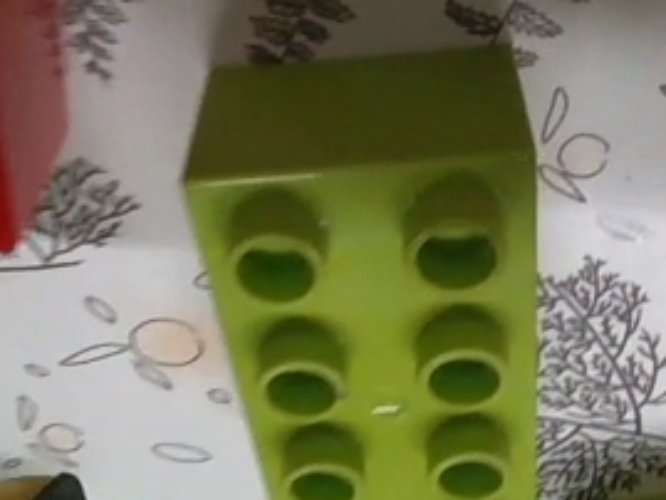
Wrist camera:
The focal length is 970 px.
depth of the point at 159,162 The camera is 10.8 cm from the point at 159,162.
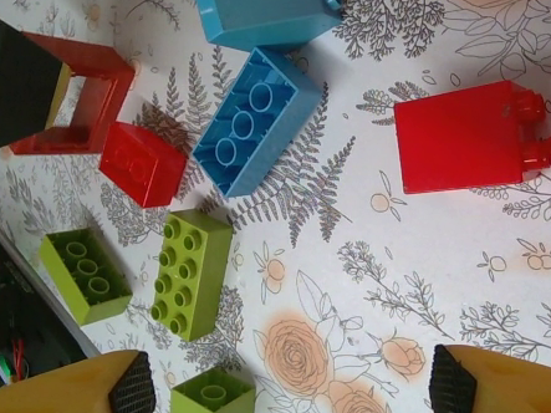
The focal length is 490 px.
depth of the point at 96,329 The camera is 35.1 cm from the point at 96,329.
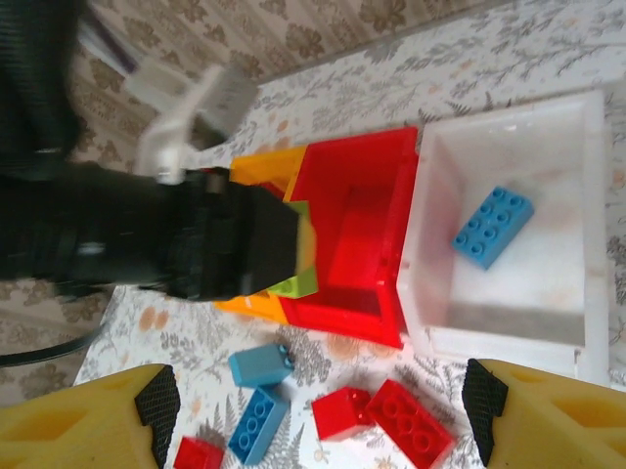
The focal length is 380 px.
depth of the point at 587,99 The camera is 24.6 cm from the point at 587,99.
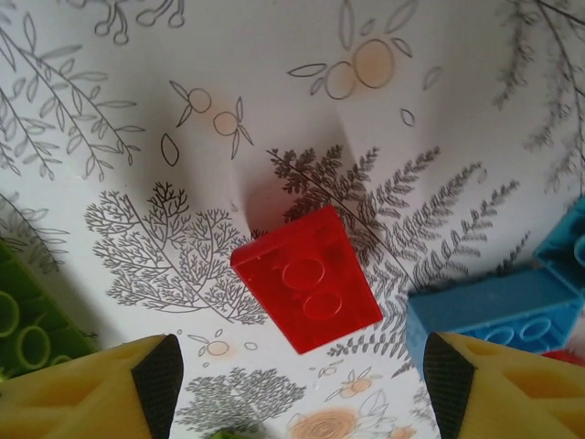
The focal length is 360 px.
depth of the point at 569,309 The camera is 13.9 cm from the point at 569,309.
